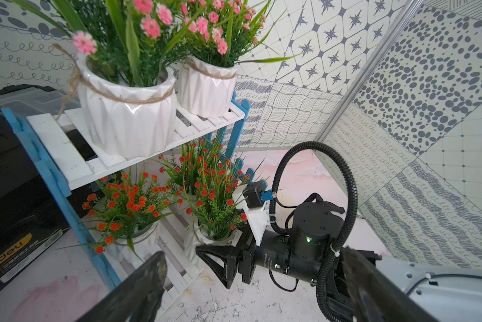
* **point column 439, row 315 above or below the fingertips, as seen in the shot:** below
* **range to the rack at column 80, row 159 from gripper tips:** 0.204 metres
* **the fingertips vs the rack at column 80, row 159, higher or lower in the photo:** lower
